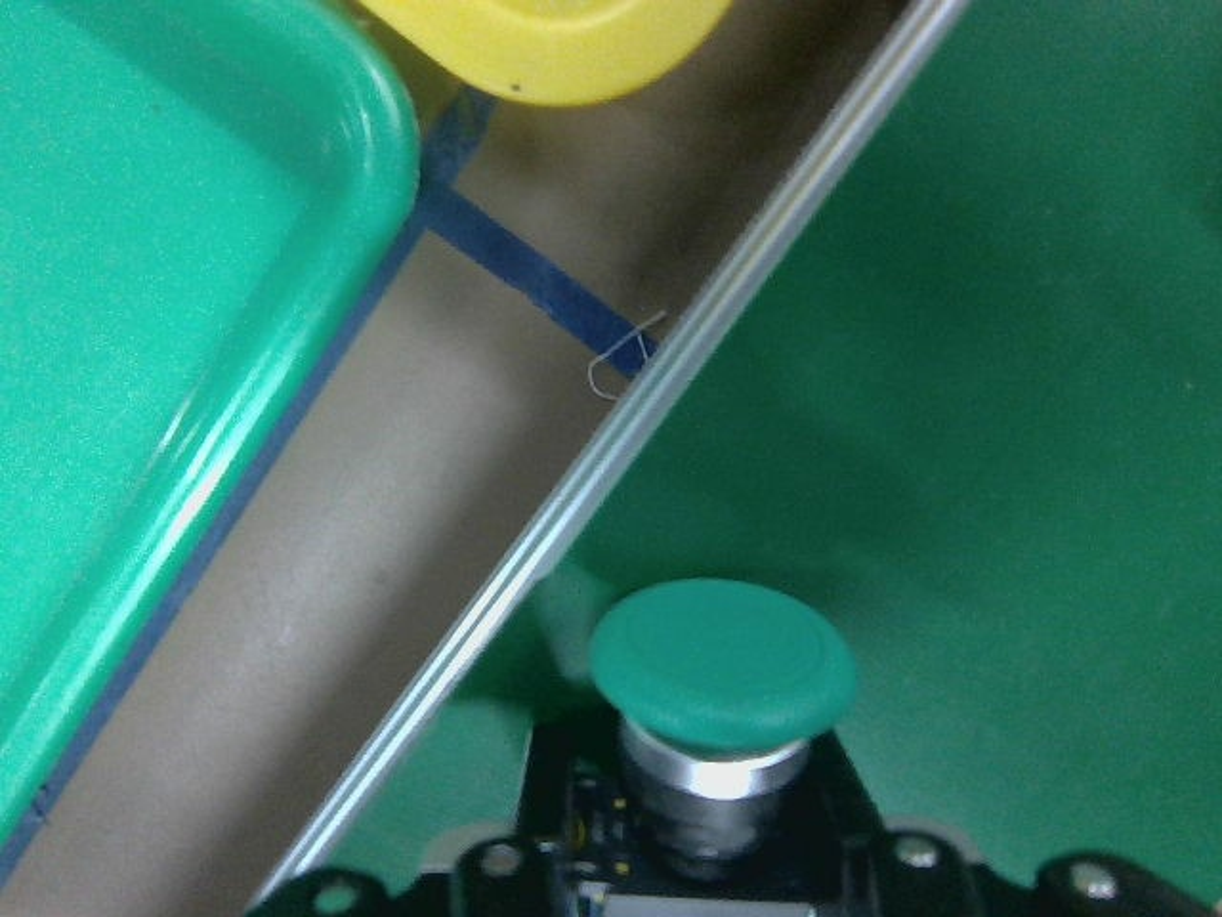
<question>Check whether the width of the green button at [715, 663] is under 20 mm.</question>
<answer>no</answer>
<question>In this picture, how far from the camera is the green button at [715, 663]? Tell me briefly.</question>
<answer>Relative to the camera, the green button at [715, 663] sits at a depth of 133 mm.</answer>
